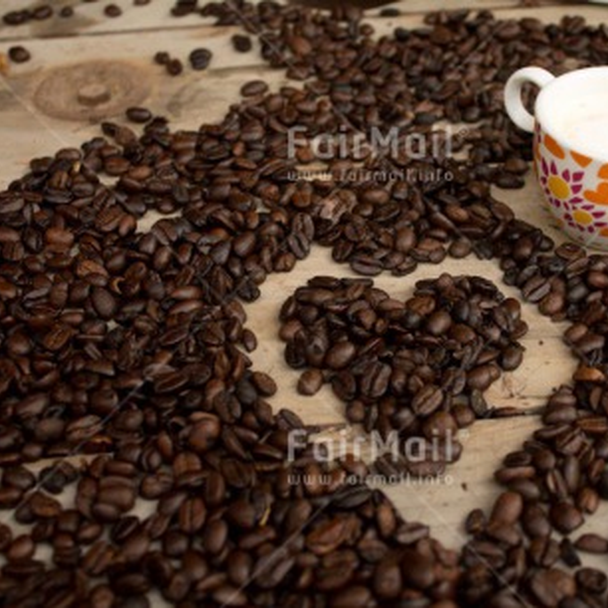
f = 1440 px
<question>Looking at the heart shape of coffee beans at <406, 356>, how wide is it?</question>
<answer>My estimate is 8.8 centimeters.</answer>
